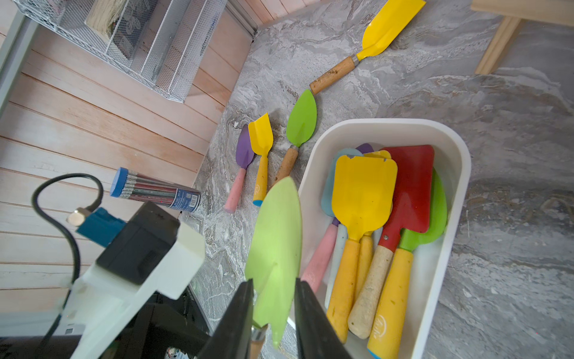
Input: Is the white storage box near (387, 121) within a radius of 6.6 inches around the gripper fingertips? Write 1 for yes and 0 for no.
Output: 0
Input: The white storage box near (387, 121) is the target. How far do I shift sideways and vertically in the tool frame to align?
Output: right 4.9 inches / up 1.5 inches
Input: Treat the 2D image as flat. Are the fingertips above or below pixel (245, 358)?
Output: above
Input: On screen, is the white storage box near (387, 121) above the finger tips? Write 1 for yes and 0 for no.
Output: 1
